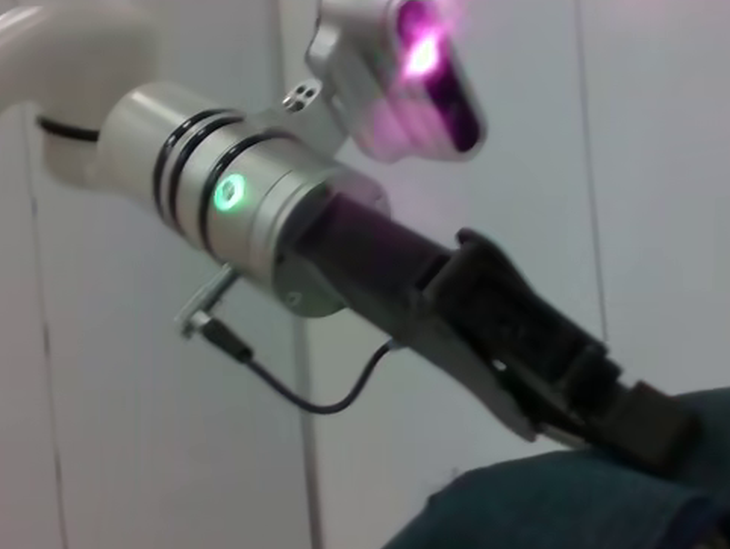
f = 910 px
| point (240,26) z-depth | 125.7 cm |
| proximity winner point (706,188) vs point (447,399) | Point (706,188) |
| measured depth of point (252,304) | 128.6 cm |
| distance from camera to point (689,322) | 54.6 cm |
